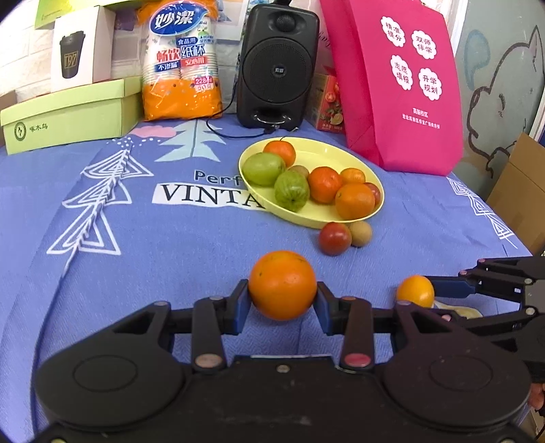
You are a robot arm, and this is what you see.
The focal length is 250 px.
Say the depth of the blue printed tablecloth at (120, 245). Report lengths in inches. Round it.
7
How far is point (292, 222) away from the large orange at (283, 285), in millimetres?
129
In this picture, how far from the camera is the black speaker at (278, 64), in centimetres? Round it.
36
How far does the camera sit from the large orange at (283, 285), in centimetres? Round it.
13
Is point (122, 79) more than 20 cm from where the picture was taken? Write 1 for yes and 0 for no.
1
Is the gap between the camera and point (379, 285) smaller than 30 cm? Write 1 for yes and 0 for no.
1
